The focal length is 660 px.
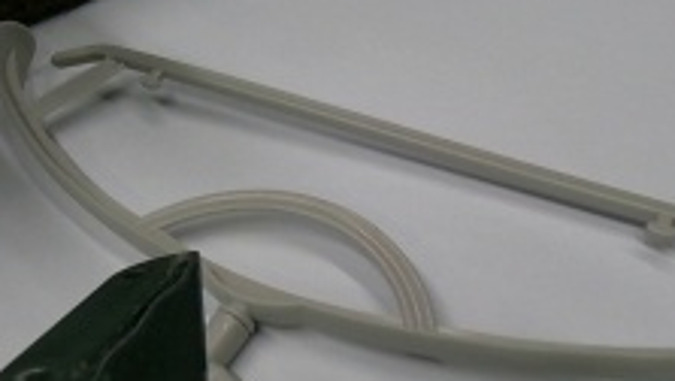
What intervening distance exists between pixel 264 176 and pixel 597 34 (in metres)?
0.19

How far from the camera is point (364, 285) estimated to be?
228 mm

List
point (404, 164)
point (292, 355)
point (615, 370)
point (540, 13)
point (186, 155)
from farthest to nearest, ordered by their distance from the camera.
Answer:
point (540, 13)
point (186, 155)
point (404, 164)
point (292, 355)
point (615, 370)

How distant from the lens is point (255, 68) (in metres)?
0.35

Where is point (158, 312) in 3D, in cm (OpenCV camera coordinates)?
(-2.1, 1.5, 8.1)

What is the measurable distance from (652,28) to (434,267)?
204mm

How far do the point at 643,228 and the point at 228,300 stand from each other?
5.97 inches

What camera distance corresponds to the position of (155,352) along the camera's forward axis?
0.262ft

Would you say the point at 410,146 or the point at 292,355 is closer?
the point at 292,355

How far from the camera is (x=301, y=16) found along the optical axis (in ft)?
1.27

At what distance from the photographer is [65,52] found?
1.222 ft

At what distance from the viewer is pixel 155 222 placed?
263mm

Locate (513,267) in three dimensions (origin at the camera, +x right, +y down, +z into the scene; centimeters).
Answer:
(6.2, 2.7, 22.6)

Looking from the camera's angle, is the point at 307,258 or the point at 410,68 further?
the point at 410,68

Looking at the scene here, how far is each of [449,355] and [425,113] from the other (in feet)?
0.44

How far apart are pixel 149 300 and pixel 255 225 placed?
176 millimetres

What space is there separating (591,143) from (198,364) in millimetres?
226

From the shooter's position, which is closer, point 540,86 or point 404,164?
point 404,164

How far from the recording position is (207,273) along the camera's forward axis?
0.24 metres

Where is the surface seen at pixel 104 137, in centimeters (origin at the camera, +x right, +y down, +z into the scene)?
(-10.6, -2.4, 31.5)

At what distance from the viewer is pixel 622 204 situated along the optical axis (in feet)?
0.79

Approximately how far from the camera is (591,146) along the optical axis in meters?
0.27

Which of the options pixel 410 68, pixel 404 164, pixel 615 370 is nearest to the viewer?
pixel 615 370
